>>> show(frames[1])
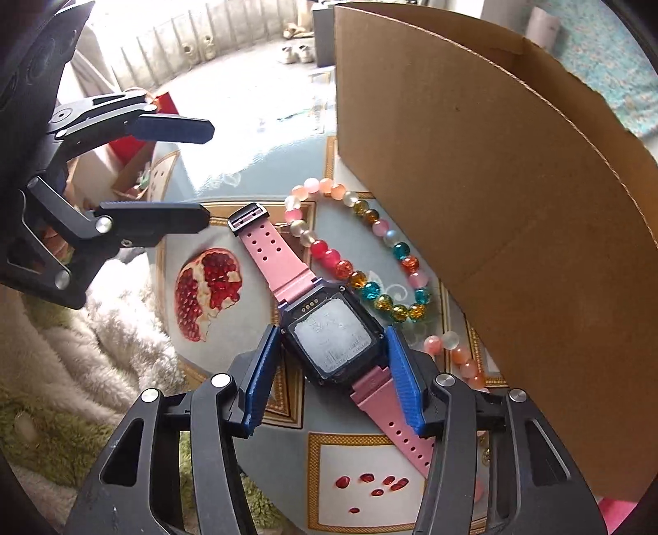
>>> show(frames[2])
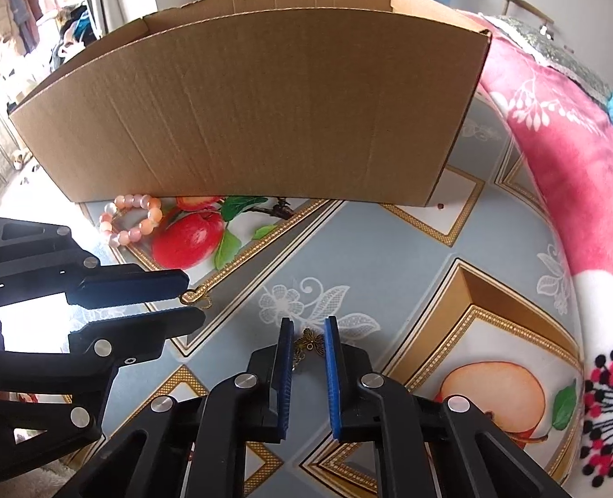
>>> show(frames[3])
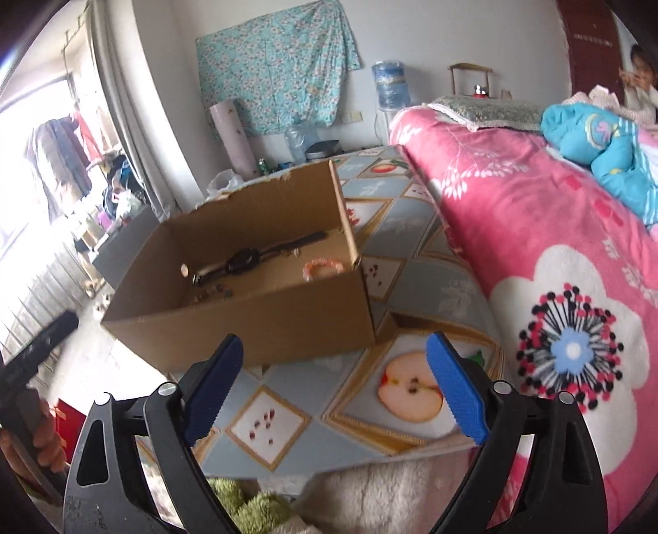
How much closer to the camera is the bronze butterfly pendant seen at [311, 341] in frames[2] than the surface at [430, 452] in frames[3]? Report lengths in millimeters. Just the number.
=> 26
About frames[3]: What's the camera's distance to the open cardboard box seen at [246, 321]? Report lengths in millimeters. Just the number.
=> 181
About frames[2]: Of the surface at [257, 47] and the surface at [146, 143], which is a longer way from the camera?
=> surface at [146, 143]
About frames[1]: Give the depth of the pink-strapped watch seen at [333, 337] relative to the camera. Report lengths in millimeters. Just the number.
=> 111
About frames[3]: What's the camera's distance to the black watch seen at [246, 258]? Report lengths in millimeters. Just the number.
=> 363
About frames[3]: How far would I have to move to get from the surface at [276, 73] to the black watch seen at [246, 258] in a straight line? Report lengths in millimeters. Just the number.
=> 1953
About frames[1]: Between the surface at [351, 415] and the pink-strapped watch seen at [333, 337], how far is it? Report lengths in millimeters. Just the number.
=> 42
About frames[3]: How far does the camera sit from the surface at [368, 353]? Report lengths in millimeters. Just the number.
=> 230
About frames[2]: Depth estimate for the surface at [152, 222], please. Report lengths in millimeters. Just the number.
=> 159
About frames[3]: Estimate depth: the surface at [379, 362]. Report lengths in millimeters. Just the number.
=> 220
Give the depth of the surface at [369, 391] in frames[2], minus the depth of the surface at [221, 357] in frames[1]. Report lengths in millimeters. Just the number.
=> -50
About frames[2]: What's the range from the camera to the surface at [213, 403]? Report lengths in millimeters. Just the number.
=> 65
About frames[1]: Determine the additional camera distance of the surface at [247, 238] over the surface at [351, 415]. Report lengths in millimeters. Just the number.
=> 28
